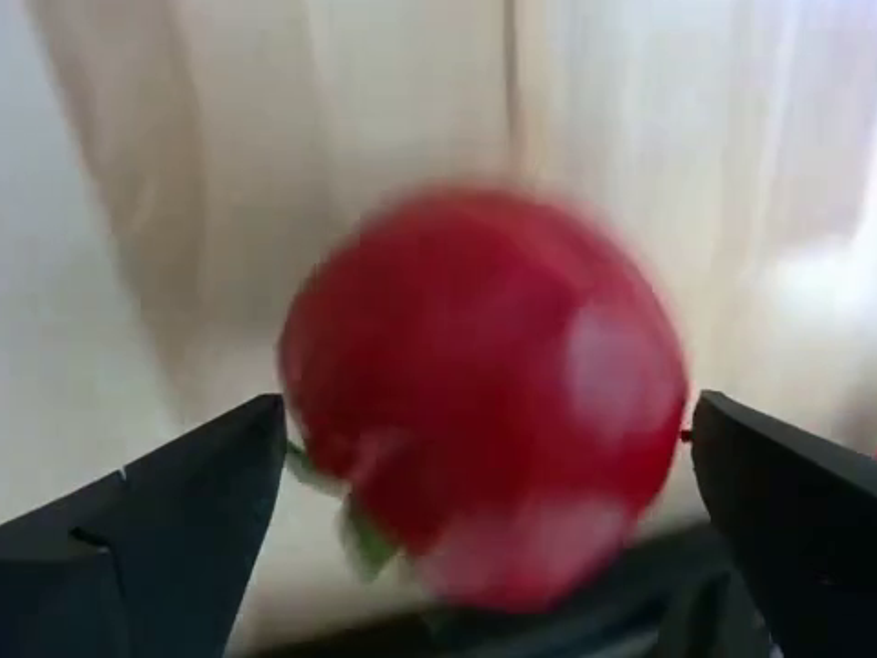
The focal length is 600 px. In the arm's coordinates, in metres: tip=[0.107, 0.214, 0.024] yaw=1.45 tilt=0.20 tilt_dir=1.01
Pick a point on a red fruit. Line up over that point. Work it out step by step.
Red fruit: at (481, 395)
Spot straight below the gripper: (504, 433)
Error right in the image ≈ -0.009 m
Error up in the image ≈ 0.021 m
Image right, in the arm's axes = (cos(yaw), sin(yaw)) = (cos(1.45), sin(1.45)) = (0.121, 0.993)
Image up, in the arm's axes = (-sin(yaw), cos(yaw)) = (-0.993, 0.121)
Move = error right * image right + error up * image up = -0.009 * (0.121, 0.993) + 0.021 * (-0.993, 0.121) = (-0.022, -0.006) m
Target = tip + move = (0.107, 0.214) + (-0.022, -0.006) = (0.085, 0.208) m
Distance to move = sqrt((-0.022)^2 + (-0.006)^2) = 0.023 m
Lined up before the move (within 0.02 m)? 0.023 >= 0.02, so no
